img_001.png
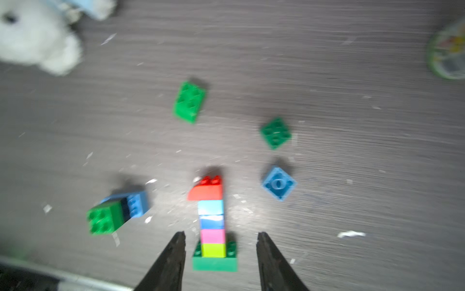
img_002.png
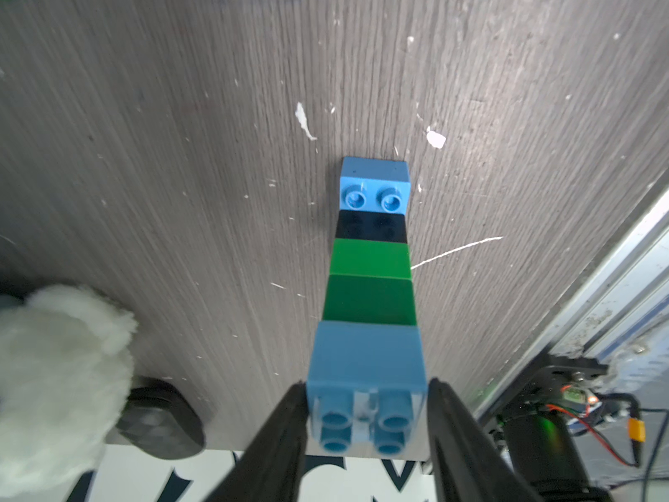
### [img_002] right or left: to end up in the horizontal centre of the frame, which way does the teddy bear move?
right

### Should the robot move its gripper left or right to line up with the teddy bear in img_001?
left

